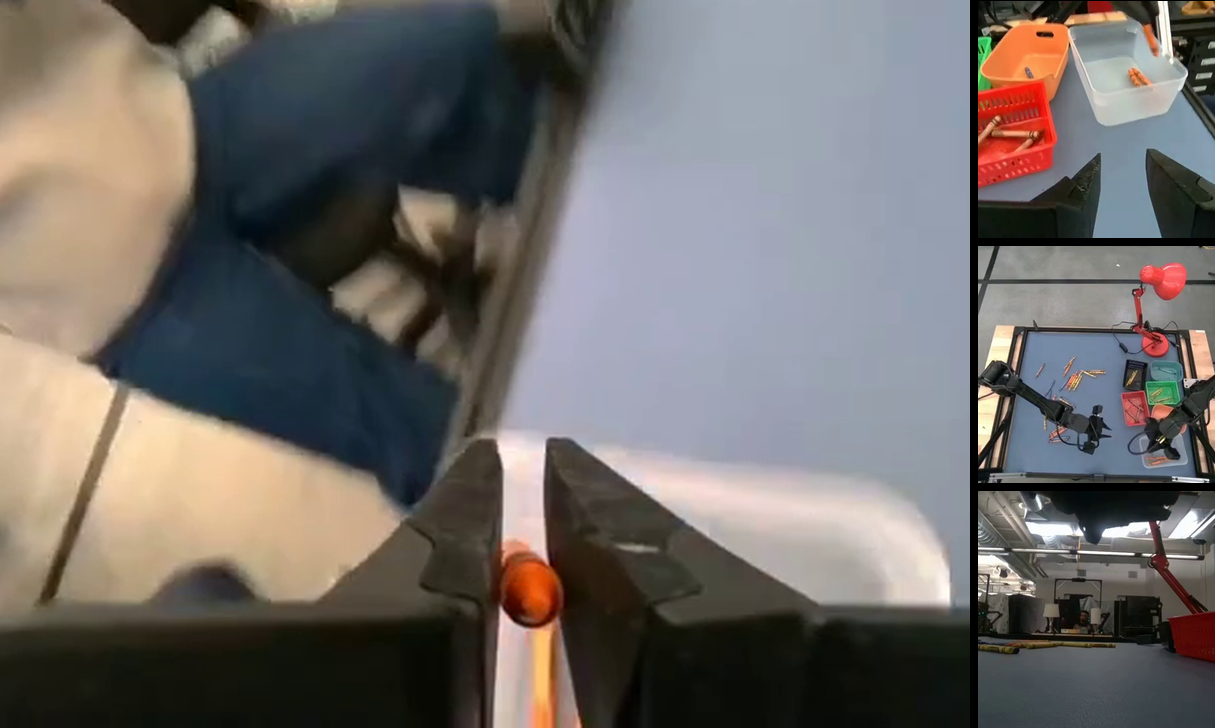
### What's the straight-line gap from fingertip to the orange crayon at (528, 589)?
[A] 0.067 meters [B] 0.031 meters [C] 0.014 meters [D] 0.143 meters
[B] 0.031 meters

